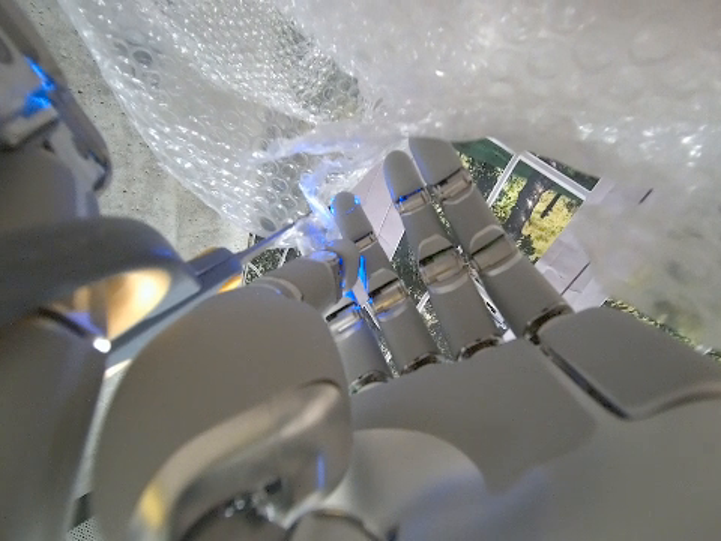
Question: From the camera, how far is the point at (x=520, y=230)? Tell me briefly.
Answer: That's 20.5 inches.

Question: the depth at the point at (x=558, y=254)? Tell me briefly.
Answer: Looks like 19.2 inches.

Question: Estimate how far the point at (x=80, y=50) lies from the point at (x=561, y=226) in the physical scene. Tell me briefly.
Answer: My estimate is 32.8 inches.

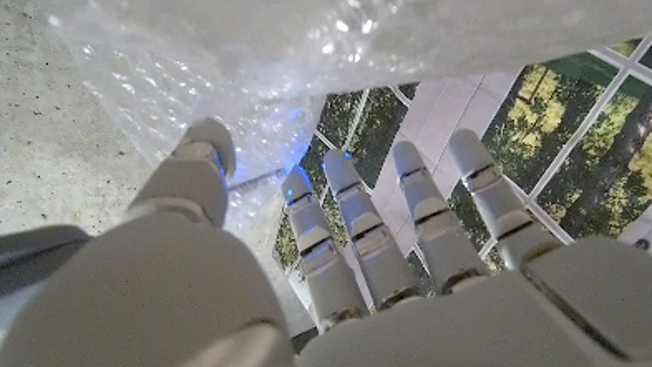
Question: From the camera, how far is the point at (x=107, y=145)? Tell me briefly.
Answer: That's 32.0 inches.

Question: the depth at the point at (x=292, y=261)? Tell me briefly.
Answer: Looks like 41.3 inches.

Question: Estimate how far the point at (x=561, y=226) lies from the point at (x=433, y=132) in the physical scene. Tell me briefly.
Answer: My estimate is 10.1 inches.

